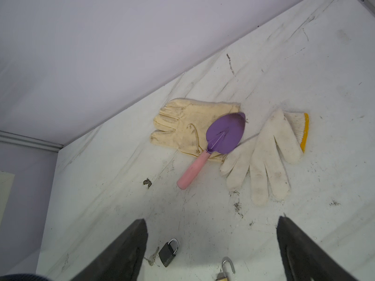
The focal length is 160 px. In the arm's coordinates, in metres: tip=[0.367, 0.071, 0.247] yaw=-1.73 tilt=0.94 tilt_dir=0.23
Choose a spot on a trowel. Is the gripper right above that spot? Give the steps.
Trowel: at (221, 138)
Where the gripper would land: (268, 209)
Gap right in the picture ≈ -0.073 m
Gap up in the picture ≈ 0.132 m
Picture right, in the arm's axes = (cos(yaw), sin(yaw)) = (cos(-1.73), sin(-1.73)) = (-0.159, -0.987)
Picture up, in the arm's axes = (-sin(yaw), cos(yaw)) = (0.987, -0.159)
Move = gap right × picture right + gap up × picture up = -0.073 × (-0.159, -0.987) + 0.132 × (0.987, -0.159) = (0.142, 0.051) m
Target = tip + move = (0.367, 0.071) + (0.142, 0.051) = (0.509, 0.122) m
Distance to move = √(0.142² + 0.051²) = 0.151 m
Lined up (within 0.02 m)? 0.151 ≥ 0.02, so no
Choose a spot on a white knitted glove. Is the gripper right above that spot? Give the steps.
White knitted glove: at (262, 158)
Where the gripper would land: (268, 209)
Gap right in the picture ≈ 0.004 m
Gap up in the picture ≈ 0.085 m
Picture right, in the arm's axes = (cos(yaw), sin(yaw)) = (cos(-1.73), sin(-1.73)) = (-0.159, -0.987)
Picture up, in the arm's axes = (-sin(yaw), cos(yaw)) = (0.987, -0.159)
Move = gap right × picture right + gap up × picture up = 0.004 × (-0.159, -0.987) + 0.085 × (0.987, -0.159) = (0.083, -0.017) m
Target = tip + move = (0.367, 0.071) + (0.083, -0.017) = (0.450, 0.054) m
Distance to move = √(0.083² + (-0.017)²) = 0.085 m
Lined up (within 0.02 m)? 0.085 ≥ 0.02, so no
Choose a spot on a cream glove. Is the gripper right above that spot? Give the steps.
Cream glove: at (189, 126)
Where the gripper would land: (268, 209)
Gap right in the picture ≈ -0.164 m
Gap up in the picture ≈ 0.182 m
Picture right, in the arm's axes = (cos(yaw), sin(yaw)) = (cos(-1.73), sin(-1.73)) = (-0.159, -0.987)
Picture up, in the arm's axes = (-sin(yaw), cos(yaw)) = (0.987, -0.159)
Move = gap right × picture right + gap up × picture up = -0.164 × (-0.159, -0.987) + 0.182 × (0.987, -0.159) = (0.206, 0.133) m
Target = tip + move = (0.367, 0.071) + (0.206, 0.133) = (0.573, 0.204) m
Distance to move = √(0.206² + 0.133²) = 0.245 m
Lined up (within 0.02 m)? 0.245 ≥ 0.02, so no
